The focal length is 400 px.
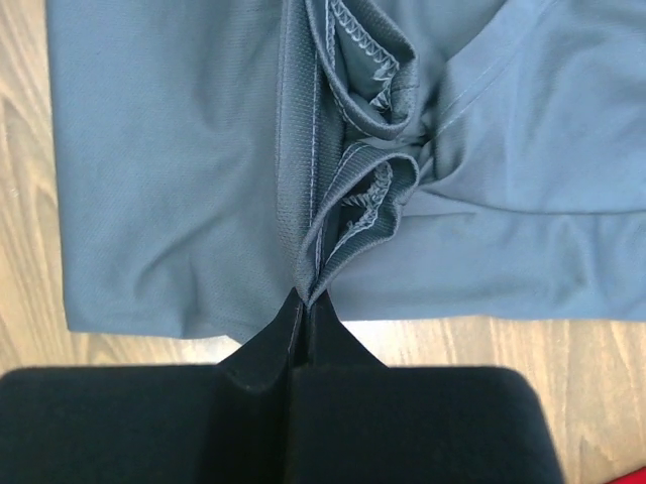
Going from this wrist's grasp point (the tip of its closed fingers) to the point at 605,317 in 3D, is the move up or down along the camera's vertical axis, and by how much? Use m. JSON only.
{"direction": "down", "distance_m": 0.021}

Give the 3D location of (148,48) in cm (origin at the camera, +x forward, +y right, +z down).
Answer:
(18.8, -8.5, -9.4)

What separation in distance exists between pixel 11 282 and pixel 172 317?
0.088 metres

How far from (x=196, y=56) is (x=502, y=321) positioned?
0.721 feet

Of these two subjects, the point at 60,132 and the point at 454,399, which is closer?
the point at 454,399

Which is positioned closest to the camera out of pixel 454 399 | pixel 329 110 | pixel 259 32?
pixel 454 399

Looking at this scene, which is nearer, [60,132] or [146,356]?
[60,132]

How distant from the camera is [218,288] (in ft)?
0.695

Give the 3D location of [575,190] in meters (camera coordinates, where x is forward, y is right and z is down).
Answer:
(0.209, 0.133, -0.029)

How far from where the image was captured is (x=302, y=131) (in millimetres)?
132

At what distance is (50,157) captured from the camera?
200 millimetres

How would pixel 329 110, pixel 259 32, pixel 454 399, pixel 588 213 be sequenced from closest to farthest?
pixel 454 399, pixel 329 110, pixel 259 32, pixel 588 213

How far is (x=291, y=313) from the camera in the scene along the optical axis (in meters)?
0.116

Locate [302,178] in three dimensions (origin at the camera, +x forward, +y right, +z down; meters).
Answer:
(0.133, -0.008, -0.022)

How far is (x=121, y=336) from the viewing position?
0.721 feet

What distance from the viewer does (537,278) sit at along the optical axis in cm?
21.8

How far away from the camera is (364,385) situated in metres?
0.033

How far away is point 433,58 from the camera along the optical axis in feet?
0.641

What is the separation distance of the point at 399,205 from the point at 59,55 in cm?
17.6

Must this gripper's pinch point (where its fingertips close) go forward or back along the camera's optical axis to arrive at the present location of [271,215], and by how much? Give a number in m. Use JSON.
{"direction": "forward", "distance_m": 0.058}

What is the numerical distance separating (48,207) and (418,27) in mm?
209

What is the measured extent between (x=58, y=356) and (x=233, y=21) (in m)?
0.202

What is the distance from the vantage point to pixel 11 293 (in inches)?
8.31

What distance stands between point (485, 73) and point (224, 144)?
131 millimetres

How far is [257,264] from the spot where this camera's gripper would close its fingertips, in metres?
0.068

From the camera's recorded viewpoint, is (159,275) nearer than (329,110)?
No

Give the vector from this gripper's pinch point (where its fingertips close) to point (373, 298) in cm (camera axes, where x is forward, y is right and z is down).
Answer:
(7.1, 3.3, 1.1)
